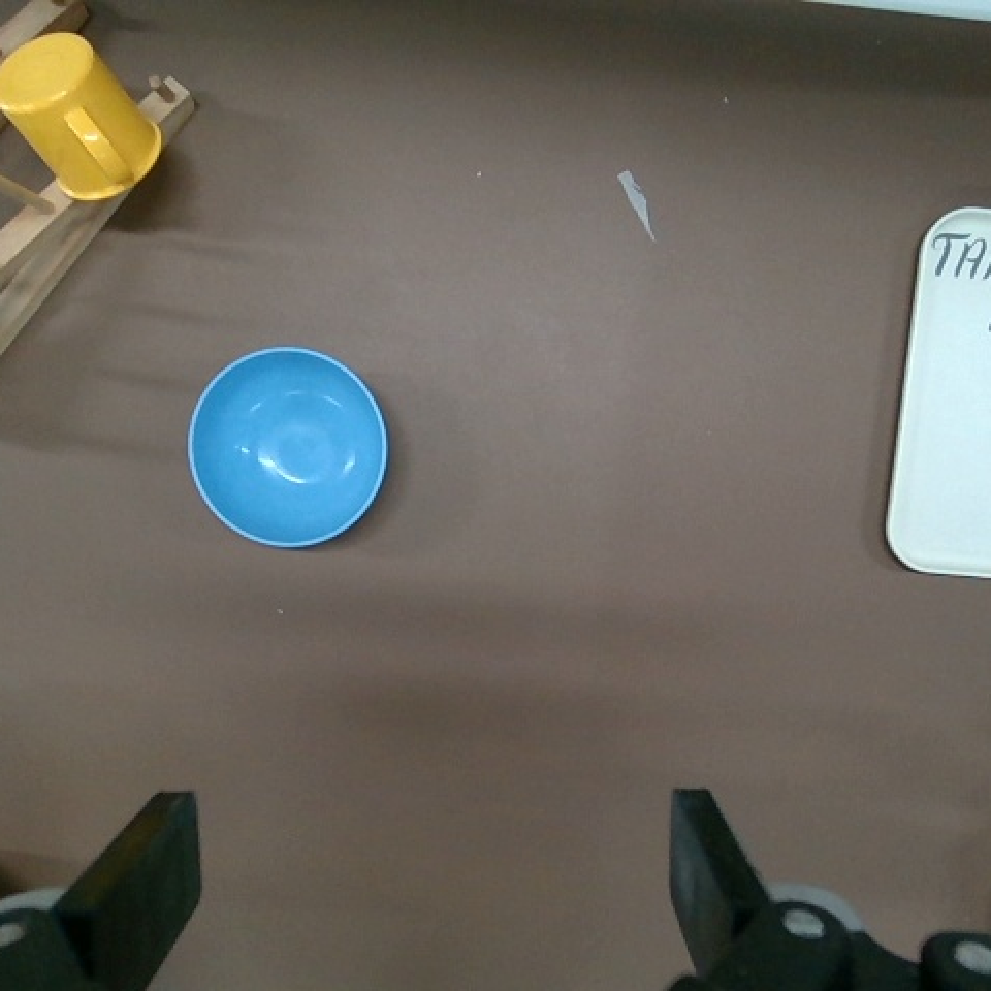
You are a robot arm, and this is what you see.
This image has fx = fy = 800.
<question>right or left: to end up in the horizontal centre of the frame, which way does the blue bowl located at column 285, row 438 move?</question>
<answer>right</answer>
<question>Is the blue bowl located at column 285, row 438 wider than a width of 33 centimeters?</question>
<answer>no</answer>
